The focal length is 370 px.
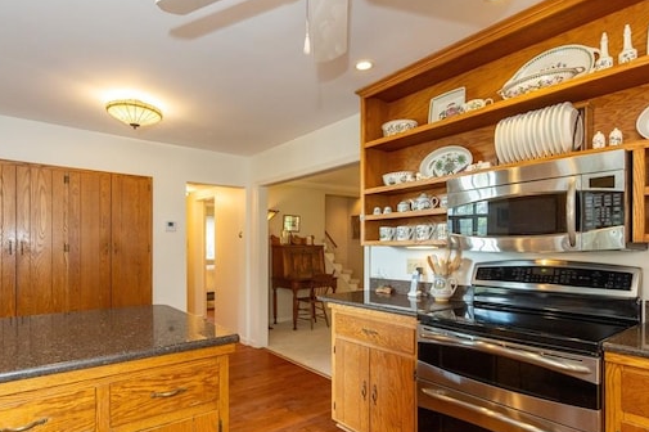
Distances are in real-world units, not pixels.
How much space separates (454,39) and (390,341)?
5.86 ft

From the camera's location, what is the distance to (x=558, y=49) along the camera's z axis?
80.9 inches

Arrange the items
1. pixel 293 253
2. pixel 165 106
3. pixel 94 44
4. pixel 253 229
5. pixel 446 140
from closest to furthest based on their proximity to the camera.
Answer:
pixel 94 44
pixel 446 140
pixel 165 106
pixel 253 229
pixel 293 253

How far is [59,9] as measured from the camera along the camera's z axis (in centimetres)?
182

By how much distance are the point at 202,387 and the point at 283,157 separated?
317 cm

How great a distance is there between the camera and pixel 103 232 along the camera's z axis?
379 cm

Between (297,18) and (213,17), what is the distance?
0.42 metres

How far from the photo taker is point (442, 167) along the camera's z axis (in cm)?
256

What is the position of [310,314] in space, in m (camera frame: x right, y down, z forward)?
(-0.25, 1.69, 6.36)

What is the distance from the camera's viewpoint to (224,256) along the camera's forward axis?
17.5 feet

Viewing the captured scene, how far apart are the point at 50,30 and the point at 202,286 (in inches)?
185

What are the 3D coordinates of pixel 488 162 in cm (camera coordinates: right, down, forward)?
(95, -31, 222)

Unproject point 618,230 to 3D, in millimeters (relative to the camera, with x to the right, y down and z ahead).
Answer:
(1273, 66, 1657)

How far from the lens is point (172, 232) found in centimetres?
427

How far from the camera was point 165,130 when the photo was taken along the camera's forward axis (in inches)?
149

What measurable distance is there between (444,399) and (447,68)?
1955 mm

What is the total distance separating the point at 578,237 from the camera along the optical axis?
69.6 inches

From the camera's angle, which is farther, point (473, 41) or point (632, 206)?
point (473, 41)

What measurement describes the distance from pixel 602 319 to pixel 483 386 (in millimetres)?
656

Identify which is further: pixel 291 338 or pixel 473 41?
pixel 291 338

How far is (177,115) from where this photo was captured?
131 inches

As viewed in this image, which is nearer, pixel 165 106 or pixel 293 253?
pixel 165 106

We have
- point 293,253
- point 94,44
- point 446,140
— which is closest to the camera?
point 94,44
